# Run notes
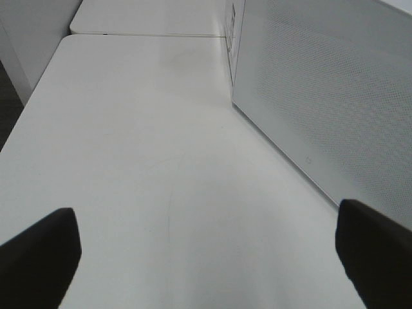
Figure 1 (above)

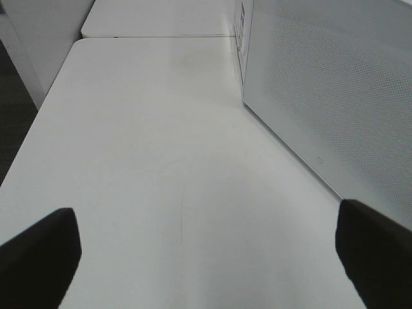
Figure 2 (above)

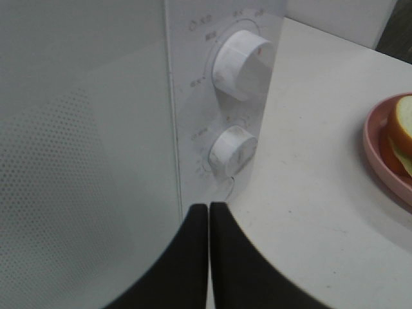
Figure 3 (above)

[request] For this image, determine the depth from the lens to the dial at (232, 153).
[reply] 23.8 cm
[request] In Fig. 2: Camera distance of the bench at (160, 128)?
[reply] 50.6 cm
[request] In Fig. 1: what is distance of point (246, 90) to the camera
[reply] 50.2 cm
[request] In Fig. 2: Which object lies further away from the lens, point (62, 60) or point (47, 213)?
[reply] Point (62, 60)
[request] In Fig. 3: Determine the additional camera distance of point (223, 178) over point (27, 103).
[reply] 17.5 cm
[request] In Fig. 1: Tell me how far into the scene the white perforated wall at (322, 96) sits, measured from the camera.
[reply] 36.8 cm
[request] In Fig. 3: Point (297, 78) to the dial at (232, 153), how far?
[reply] 35.2 cm
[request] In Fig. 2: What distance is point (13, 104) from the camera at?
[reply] 165.9 cm
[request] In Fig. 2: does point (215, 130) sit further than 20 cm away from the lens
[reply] Yep
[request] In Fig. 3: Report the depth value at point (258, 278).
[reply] 7.2 cm
